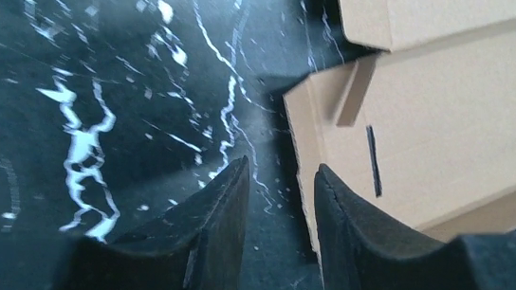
What's the straight-line gap from fingertip to the box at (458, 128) in inches? -> Estimated at 6.1 inches.
